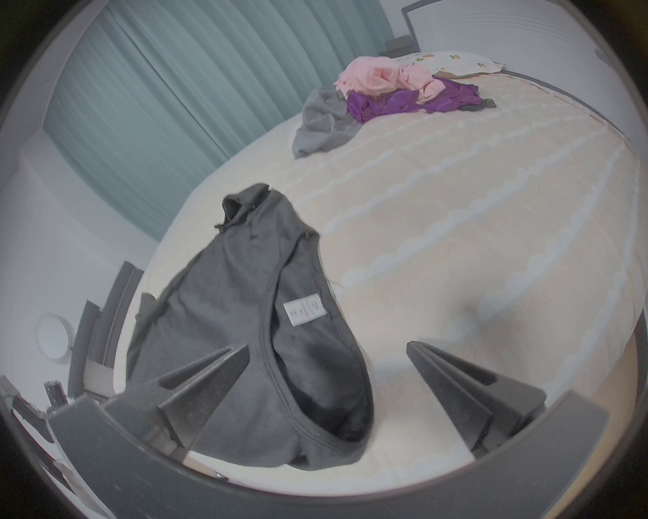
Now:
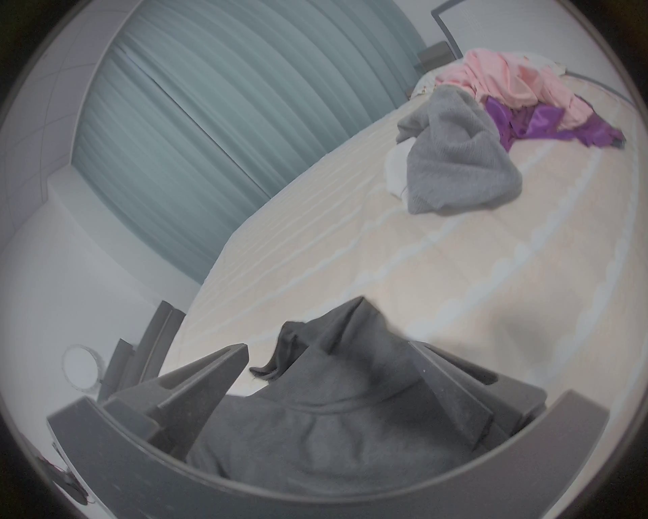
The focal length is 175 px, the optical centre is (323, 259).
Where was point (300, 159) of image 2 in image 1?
[257, 122]
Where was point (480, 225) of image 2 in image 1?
[314, 159]
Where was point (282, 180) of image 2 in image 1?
[239, 140]
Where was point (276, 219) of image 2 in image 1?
[230, 171]
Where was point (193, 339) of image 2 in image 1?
[161, 260]
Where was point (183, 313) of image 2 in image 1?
[142, 271]
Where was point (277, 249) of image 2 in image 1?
[227, 188]
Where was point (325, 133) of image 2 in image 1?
[283, 101]
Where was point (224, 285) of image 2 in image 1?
[187, 220]
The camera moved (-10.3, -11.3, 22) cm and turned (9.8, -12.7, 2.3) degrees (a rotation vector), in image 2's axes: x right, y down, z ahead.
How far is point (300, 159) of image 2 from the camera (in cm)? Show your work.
Match in image 1: (257, 122)
Lens distortion: too large to triangulate
Estimated depth ≈ 119.6 cm
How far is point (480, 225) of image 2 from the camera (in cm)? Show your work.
Match in image 1: (314, 159)
Lens distortion: too large to triangulate
Estimated depth ≈ 13.4 cm
